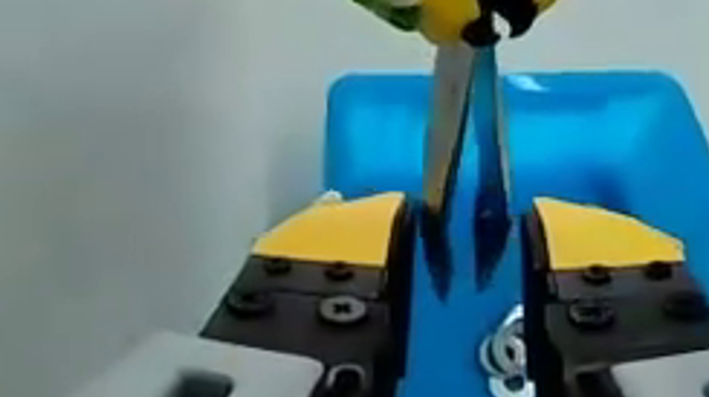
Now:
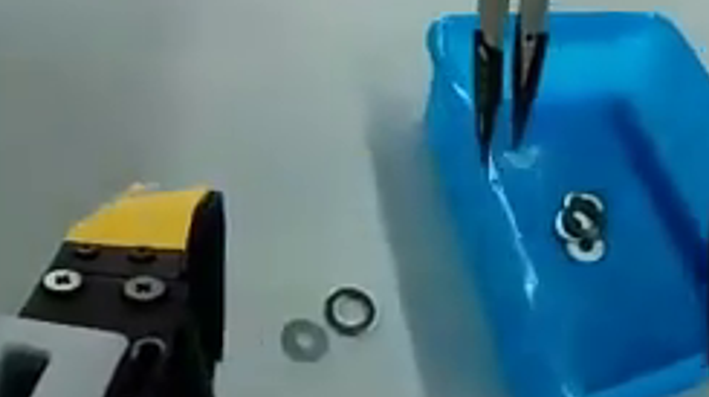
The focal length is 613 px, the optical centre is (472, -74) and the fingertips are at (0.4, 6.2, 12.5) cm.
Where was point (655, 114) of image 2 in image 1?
[644, 188]
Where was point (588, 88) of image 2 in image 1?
[570, 162]
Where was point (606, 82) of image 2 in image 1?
[591, 154]
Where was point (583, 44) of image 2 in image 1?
[569, 113]
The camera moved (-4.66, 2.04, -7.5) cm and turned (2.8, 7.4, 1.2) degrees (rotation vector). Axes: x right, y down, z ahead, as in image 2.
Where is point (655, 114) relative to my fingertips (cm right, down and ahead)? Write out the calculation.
In image 1: (644, 188)
Lens distortion: too large to triangulate
Depth ~ 27.9 cm
Right of the camera ~ 8.9 cm
Down from the camera ~ 9.1 cm
Offset = (right, down, depth) - fingertips = (8.9, 9.1, 27.9) - (0.4, 6.2, 12.5) = (8.5, 2.9, 15.4) cm
Would closing now pinch that exact spot? no
